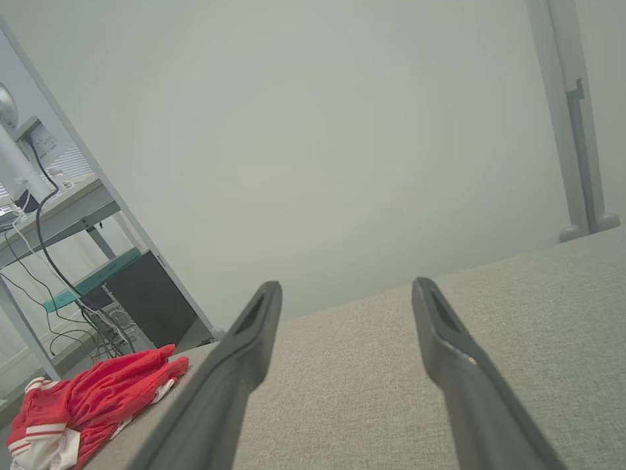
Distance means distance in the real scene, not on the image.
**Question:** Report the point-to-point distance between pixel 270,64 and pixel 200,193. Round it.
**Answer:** ~33 cm

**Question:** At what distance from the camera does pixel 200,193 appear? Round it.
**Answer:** ~81 cm

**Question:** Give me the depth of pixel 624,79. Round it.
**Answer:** ~50 cm

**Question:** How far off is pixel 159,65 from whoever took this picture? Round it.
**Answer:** ~71 cm

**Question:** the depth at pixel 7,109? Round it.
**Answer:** ~102 cm

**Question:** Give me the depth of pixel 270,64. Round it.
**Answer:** ~65 cm

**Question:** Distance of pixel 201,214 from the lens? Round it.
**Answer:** ~84 cm

